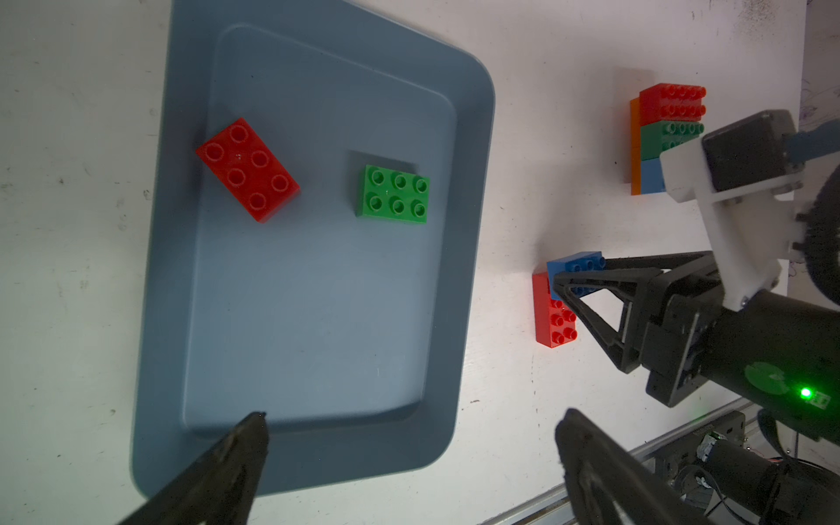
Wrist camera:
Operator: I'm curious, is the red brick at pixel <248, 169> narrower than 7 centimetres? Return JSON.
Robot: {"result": true}
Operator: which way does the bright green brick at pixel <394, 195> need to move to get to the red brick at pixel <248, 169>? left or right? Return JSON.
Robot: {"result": "left"}
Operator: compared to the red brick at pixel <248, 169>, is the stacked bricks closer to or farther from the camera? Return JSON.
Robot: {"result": "farther"}
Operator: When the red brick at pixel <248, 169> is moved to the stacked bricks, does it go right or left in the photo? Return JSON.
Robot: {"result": "right"}
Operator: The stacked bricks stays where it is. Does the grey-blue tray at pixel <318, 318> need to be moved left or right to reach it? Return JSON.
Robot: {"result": "right"}
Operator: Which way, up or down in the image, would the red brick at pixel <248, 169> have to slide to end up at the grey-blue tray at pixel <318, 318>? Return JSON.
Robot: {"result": "down"}
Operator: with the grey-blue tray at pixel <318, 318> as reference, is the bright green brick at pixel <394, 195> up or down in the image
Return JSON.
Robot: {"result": "up"}
